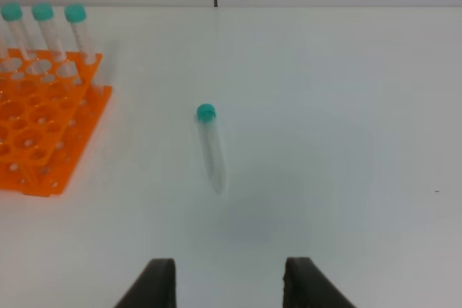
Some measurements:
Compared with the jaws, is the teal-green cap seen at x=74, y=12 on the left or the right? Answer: Left.
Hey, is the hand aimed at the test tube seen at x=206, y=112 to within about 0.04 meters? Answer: No.
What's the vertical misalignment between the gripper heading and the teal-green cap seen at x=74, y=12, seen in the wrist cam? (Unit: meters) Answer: 0.034 meters up.
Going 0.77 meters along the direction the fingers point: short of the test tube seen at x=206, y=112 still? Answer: No.
